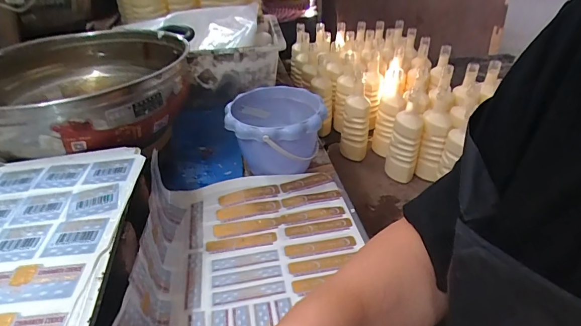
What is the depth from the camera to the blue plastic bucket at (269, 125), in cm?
62.6
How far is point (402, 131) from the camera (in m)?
1.014
